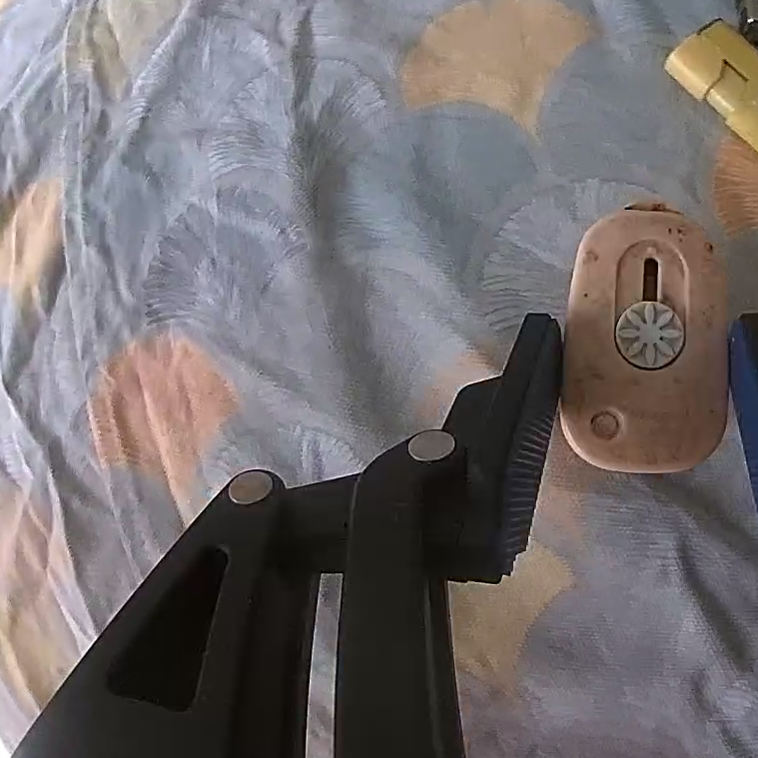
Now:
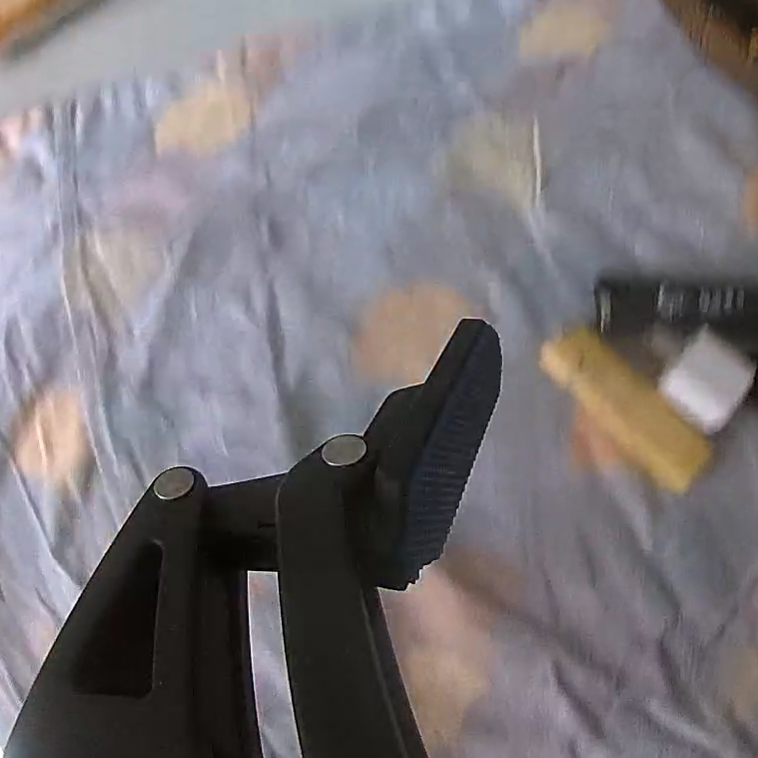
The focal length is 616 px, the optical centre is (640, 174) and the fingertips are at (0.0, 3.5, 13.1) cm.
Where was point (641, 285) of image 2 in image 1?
out of view
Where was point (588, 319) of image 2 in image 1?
[730, 23]
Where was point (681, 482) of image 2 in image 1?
out of view
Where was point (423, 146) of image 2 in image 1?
out of view
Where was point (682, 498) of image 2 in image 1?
out of view
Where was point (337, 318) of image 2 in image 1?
[387, 35]
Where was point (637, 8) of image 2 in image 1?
out of view
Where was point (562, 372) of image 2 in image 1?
[698, 85]
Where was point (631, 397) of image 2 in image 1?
out of view
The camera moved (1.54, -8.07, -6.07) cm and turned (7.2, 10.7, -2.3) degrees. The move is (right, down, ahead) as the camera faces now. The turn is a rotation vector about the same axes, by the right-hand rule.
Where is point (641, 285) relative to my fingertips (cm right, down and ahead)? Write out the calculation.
Same point in image 1: out of view, so can't triangulate
Depth by eye ≈ 25.4 cm
Right of the camera = (x - centre x) · depth / focal length = (641 - 640) · 25.4 / 616 = 0.0 cm
Down from the camera = (y - centre y) · depth / focal length = (285 - 174) · 25.4 / 616 = 4.6 cm
From the fingertips = (right, down, depth) - fingertips = (0.0, 4.6, 25.4) - (0.0, 3.5, 13.1) = (0.0, 1.1, 12.3) cm
Between the fingers? no
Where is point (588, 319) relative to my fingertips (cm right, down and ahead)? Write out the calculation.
Same point in image 1: (730, 23)
Lens distortion: small
With the camera's turn undone = (730, 23) rotated by (-7.2, -10.7, 2.3) degrees = (618, 106)
Parallax in y = 106 - 319 = -213 px
Pixels from centre = 106 - 174 = -68 px
Depth = (focal length · move down - pixels from centre · move ahead) / parallax = (616 · (-8.07) - (-68) · (-6.07)) / (-213) = (-4971.12 - 412.76) / (-213) = -5383.88 / (-213) = 25.3 cm
Right of the camera ≈ -2.2 cm
Down from the camera ≈ 6.1 cm
From the fingertips = (right, down, depth) - fingertips = (-2.2, 6.1, 25.3) - (0.0, 3.5, 13.1) = (-2.2, 2.6, 12.2) cm
Between the fingers? no
